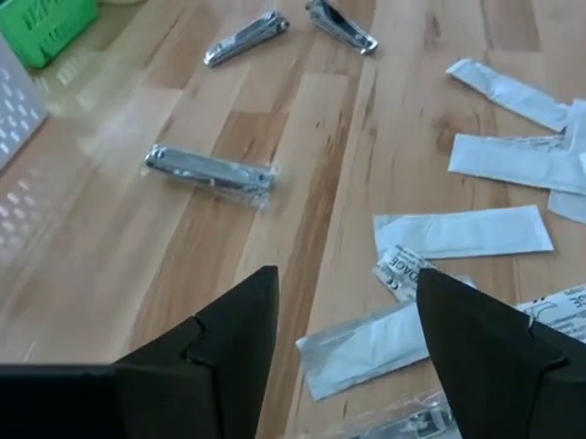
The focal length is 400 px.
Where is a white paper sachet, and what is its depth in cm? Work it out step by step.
Location: (507, 92)
Opposite edges: (453, 64), (567, 121)
Span in pixels = sqrt((567 - 453)^2 + (121 - 64)^2) = 127 px
True span: about 8.7 cm
Depth = focal length * true span / span in pixels = 400 * 8.7 / 127 = 27.4 cm
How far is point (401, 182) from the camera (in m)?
0.237
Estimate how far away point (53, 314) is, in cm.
20.5
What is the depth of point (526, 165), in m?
0.232
